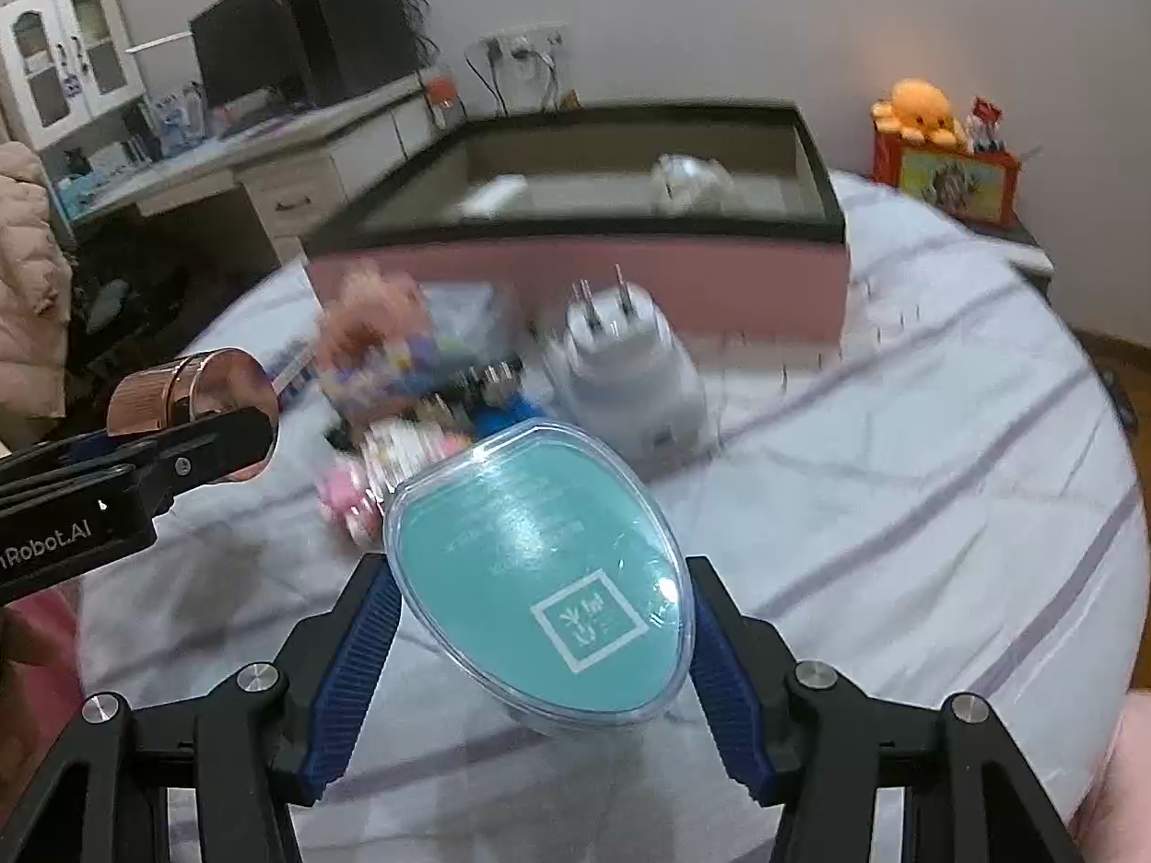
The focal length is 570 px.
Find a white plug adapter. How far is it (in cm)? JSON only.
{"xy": [631, 374], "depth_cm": 18.7}
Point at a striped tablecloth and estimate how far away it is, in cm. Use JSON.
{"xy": [911, 484], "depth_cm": 16.6}
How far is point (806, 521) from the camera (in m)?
0.17
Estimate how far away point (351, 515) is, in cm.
18.9
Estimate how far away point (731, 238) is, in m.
0.22
